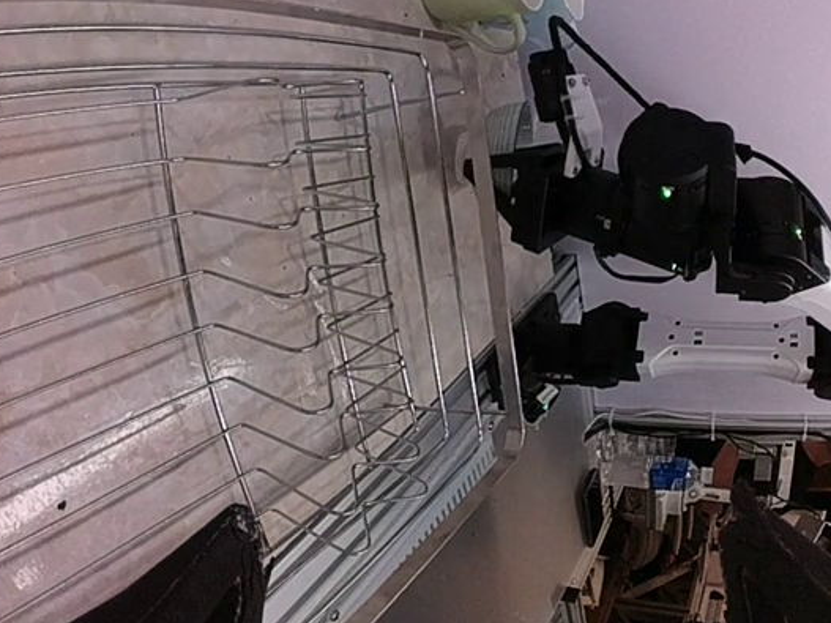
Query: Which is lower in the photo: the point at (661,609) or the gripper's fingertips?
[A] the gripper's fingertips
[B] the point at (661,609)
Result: B
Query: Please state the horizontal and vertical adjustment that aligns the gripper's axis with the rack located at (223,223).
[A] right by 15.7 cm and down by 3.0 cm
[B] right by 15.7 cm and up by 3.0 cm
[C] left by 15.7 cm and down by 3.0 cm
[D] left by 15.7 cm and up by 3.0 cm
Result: C
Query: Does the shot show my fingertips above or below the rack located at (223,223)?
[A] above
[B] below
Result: B
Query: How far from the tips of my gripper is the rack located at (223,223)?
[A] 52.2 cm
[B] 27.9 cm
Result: B
